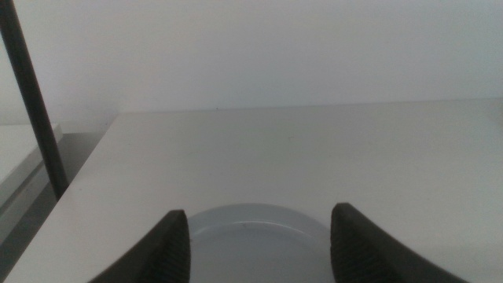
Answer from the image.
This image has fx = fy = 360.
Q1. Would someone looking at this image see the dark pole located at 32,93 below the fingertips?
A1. no

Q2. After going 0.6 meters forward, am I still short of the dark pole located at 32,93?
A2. no

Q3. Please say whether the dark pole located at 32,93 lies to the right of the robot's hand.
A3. no

